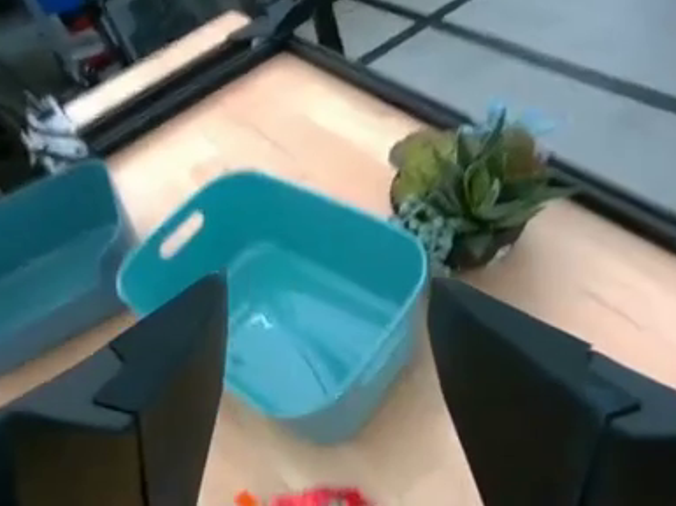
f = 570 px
For alignment with the small green plant, would you move the gripper left or right?
=> right
find the forward offset of the small green plant from the fingertips along the approach axis
Measure in meters.
=> 0.253 metres
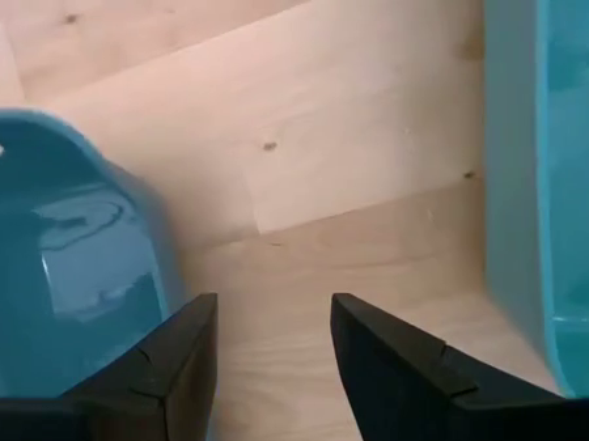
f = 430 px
For alignment with the blue bin at (566, 46), would you move the gripper left or right?
=> right
find the forward offset of the blue bin at (566, 46) from the fingertips along the approach axis
Measure in meters.
=> 0.082 metres
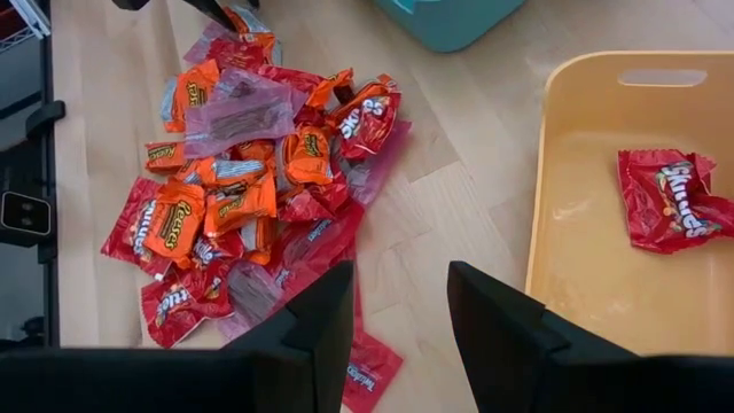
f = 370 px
For alignment with the red candy at (679, 217), would you move the gripper left or right?
=> right
find the forward offset of the red candy at (679, 217) from the fingertips along the approach axis
Measure in meters.
=> 0.134 metres
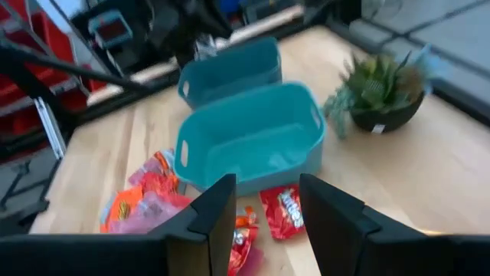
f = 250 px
For alignment with the small green plant, would you move the gripper left or right?
=> right
find the forward offset of the small green plant from the fingertips along the approach axis
Measure in meters.
=> 0.206 metres
